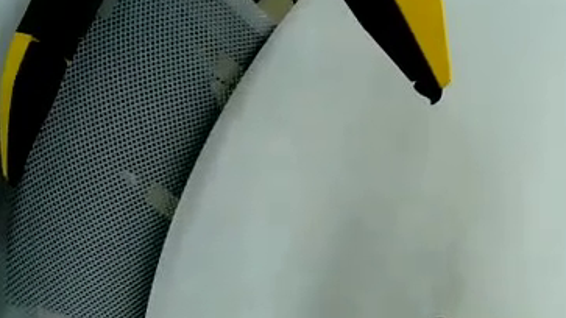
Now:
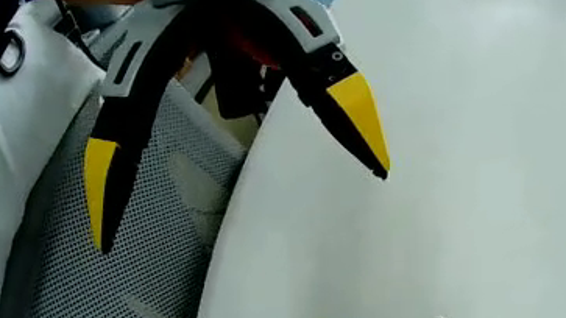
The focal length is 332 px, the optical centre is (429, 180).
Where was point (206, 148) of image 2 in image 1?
[222, 24]
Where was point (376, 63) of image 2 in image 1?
out of view
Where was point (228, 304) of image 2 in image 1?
[207, 216]
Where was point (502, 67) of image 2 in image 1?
out of view
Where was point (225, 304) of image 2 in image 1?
[203, 215]
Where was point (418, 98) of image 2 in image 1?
[505, 0]
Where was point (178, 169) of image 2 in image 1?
[183, 47]
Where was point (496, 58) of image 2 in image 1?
out of view
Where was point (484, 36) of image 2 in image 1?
out of view
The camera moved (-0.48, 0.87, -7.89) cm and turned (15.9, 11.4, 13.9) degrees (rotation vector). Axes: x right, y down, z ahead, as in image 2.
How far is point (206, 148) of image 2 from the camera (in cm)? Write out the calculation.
In image 1: (222, 24)
Lens distortion: too large to triangulate
Estimated depth ≈ 25.6 cm
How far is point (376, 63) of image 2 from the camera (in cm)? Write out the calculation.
In image 1: out of view, so can't triangulate
Estimated depth ≈ 37.0 cm
